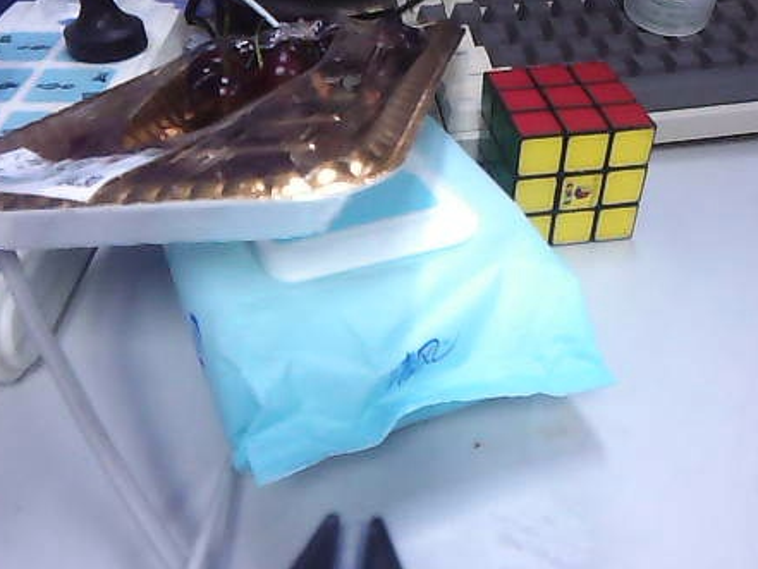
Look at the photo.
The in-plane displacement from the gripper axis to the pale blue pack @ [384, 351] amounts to 0.2 inches to the left and 2.8 inches down.
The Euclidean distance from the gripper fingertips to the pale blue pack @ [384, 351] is 5.5 inches.
